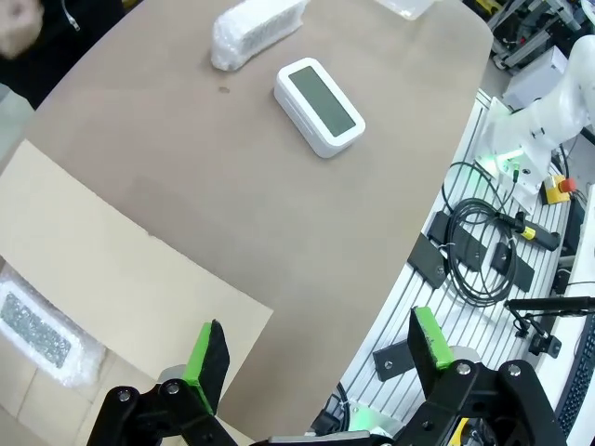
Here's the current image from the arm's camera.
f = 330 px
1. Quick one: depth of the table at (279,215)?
Depth: 39.5 centimeters.
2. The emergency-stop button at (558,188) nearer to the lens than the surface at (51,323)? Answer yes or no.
no
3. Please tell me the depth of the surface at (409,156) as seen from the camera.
Maybe 45.7 centimeters.
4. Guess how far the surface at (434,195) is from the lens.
46.1 centimeters, roughly.
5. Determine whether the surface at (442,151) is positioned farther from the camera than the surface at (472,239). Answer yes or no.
no
